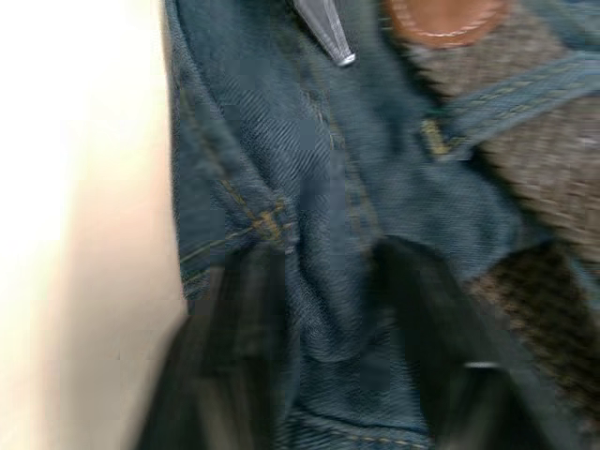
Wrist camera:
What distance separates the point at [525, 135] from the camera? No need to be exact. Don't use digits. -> ten centimetres
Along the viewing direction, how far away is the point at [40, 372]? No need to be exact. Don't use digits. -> nine centimetres
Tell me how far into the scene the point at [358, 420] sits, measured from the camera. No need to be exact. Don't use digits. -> eight centimetres
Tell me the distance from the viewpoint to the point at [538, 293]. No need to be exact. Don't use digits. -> ten centimetres
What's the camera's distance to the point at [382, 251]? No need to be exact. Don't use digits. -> nine centimetres
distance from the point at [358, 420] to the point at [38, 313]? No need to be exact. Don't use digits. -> nine centimetres
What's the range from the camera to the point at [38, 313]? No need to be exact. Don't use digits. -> ten centimetres
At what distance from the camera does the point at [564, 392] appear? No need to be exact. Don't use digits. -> nine centimetres
